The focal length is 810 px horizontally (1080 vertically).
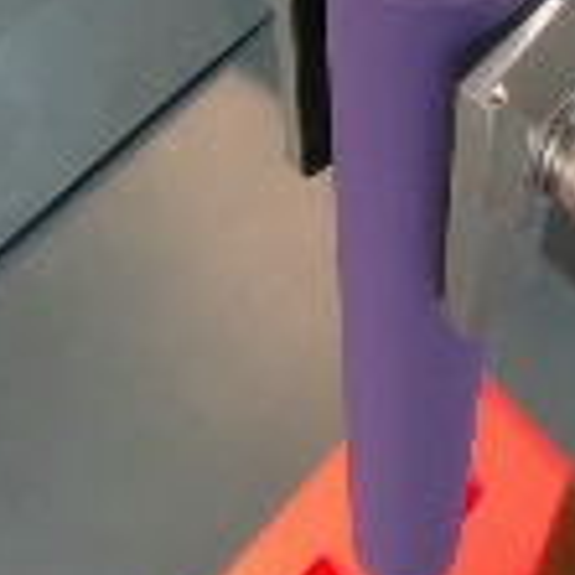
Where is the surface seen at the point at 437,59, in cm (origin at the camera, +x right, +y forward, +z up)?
(2.2, 11.9, 2.5)

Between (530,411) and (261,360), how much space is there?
161 millimetres

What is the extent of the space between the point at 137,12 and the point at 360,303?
1.514ft

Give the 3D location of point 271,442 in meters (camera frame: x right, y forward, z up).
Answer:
(-0.008, 0.462, -0.067)

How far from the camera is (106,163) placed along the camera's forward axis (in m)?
0.569

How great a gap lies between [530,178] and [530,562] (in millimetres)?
289

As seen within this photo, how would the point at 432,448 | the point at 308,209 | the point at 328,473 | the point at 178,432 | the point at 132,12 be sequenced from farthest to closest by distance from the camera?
the point at 132,12 > the point at 308,209 > the point at 178,432 > the point at 328,473 > the point at 432,448

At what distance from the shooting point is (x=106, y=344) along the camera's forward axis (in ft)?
1.643

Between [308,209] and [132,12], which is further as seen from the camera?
[132,12]

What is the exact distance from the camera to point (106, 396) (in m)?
0.484

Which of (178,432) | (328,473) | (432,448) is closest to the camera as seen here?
(432,448)

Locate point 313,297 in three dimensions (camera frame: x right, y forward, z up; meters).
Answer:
(0.017, 0.506, -0.005)

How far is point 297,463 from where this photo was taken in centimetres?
45.5

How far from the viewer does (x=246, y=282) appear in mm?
515

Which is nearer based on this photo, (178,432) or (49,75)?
(178,432)

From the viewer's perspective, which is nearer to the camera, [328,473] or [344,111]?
[344,111]

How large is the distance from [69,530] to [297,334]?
0.155 meters

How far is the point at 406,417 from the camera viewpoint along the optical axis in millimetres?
171

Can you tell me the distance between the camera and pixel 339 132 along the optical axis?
5.42 inches

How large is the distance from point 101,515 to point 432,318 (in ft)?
1.102

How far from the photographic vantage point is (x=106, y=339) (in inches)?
19.80

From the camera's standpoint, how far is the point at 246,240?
53.0 centimetres

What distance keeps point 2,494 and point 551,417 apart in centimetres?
31.2
